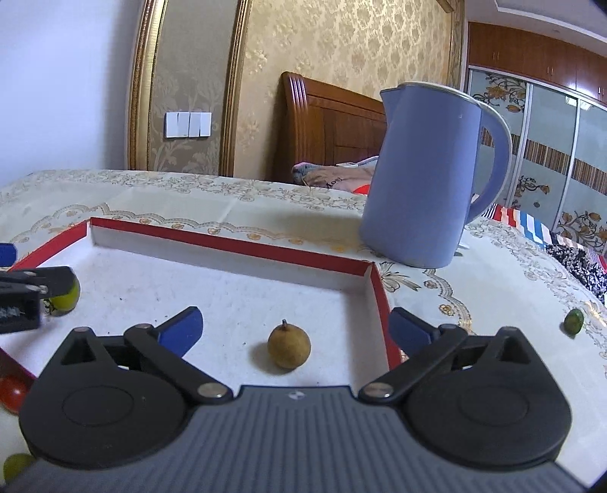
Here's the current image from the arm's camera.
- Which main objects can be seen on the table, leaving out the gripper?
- Blue pitcher-like kettle, shallow red-edged white box, small brown fruit, green fruits, red fruit
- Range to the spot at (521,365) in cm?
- Around 5.2 cm.
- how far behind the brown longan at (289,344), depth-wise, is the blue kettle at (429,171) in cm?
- Around 13.9 cm.
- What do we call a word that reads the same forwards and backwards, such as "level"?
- Such a word is called a palindrome.
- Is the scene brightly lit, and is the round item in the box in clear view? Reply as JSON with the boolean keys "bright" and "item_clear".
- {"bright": true, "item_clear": true}
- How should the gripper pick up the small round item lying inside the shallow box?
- Close the fingers gently around its sides so that it is neither crushed nor rolled away.
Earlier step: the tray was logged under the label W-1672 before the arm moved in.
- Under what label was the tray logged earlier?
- The tray was logged under the label W-1672.
